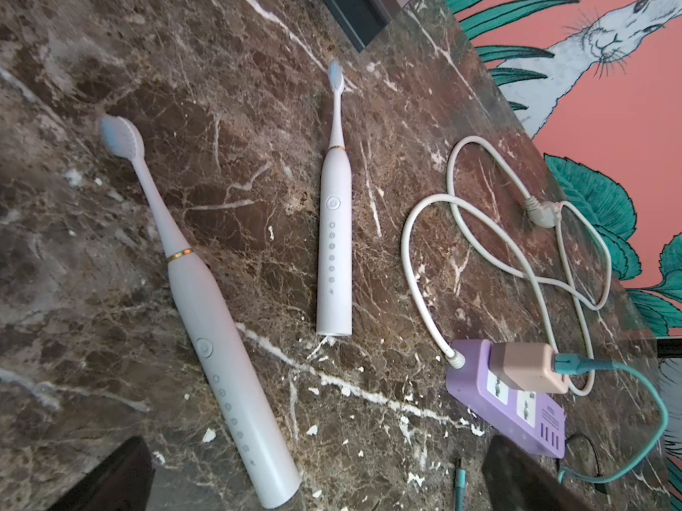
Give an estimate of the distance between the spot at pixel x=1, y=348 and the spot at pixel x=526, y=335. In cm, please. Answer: 47.7cm
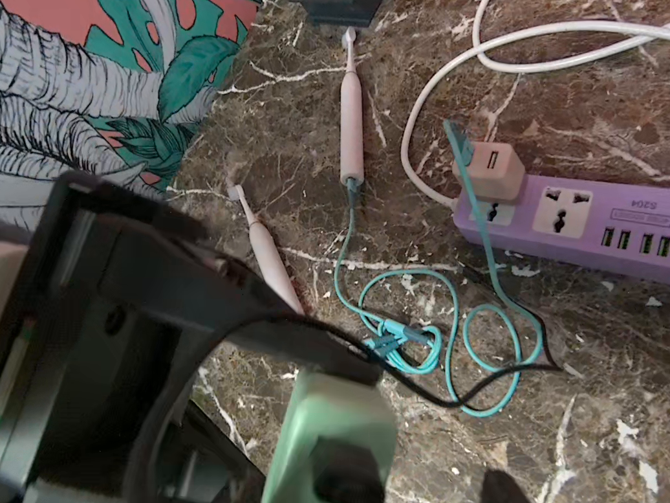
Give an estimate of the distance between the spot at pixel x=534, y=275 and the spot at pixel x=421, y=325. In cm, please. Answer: 9.9cm
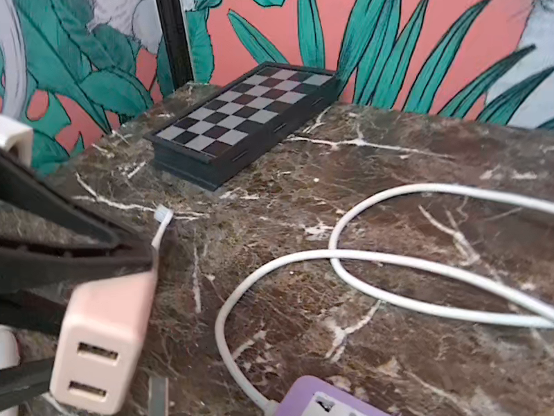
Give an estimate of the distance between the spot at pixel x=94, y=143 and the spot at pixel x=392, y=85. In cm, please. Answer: 42.1cm
